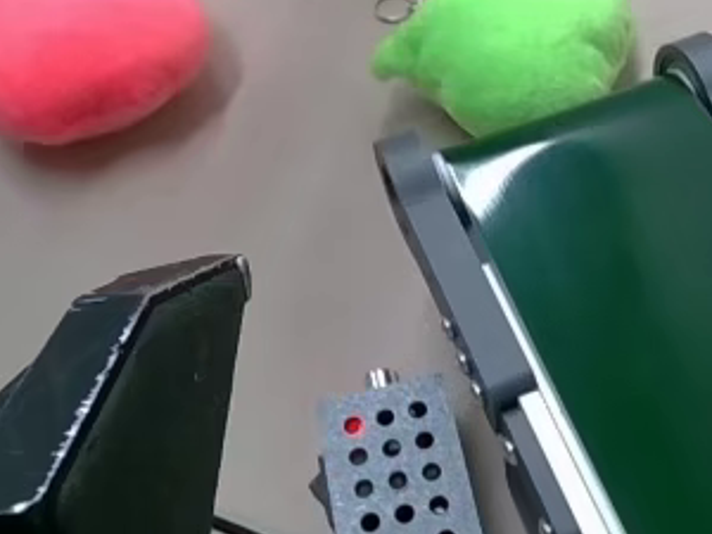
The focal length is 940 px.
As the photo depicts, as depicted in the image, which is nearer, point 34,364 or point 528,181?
point 34,364

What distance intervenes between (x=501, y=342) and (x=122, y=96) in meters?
0.182

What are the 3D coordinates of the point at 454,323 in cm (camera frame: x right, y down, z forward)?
(2.8, 1.6, 26.3)

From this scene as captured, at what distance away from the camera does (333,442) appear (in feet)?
0.920

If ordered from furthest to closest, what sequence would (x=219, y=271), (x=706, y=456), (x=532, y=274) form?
1. (x=532, y=274)
2. (x=706, y=456)
3. (x=219, y=271)

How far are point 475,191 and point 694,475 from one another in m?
0.105

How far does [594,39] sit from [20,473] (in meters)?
0.305

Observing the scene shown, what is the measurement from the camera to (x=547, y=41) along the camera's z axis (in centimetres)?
32.6

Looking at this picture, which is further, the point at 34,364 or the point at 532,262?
the point at 532,262

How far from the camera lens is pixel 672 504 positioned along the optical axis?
0.221 m

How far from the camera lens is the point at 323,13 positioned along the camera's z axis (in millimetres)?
415

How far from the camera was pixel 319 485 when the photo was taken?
283mm

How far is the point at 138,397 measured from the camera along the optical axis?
0.072m

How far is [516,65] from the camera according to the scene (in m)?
0.325

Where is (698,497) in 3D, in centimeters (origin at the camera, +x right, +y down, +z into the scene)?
(8.3, 5.6, 22.1)

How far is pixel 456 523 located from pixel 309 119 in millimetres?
183

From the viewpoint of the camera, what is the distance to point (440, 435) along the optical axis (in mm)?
279

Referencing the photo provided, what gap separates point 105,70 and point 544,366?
0.651 ft

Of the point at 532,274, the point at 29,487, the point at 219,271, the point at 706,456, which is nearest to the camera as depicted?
the point at 29,487

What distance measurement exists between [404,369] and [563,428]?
88 millimetres

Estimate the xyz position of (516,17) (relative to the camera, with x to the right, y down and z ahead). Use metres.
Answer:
(0.058, -0.090, 0.330)

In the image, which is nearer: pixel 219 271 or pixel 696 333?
pixel 219 271

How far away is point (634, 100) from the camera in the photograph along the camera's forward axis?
0.288 m
